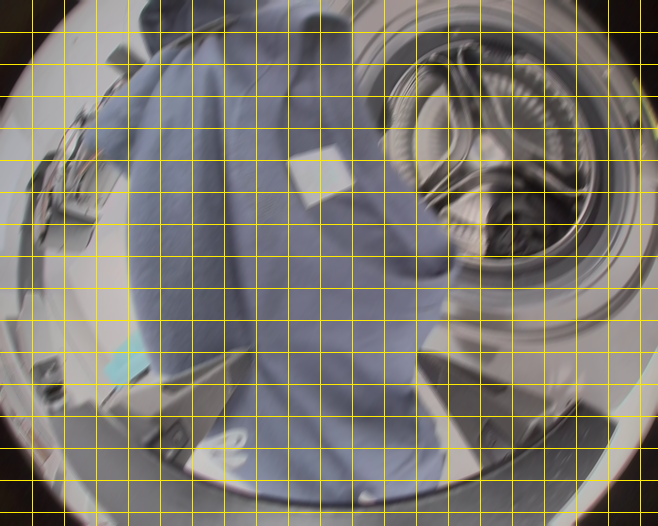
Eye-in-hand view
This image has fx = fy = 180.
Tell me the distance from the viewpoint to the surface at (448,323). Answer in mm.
The depth is 250 mm.
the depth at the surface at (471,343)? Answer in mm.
It's 229 mm away.
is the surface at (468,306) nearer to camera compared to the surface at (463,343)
Yes
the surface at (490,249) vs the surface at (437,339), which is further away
the surface at (437,339)
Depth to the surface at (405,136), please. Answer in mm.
I'd estimate 392 mm.
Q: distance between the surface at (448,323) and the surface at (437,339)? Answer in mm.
About 58 mm, straight-line.
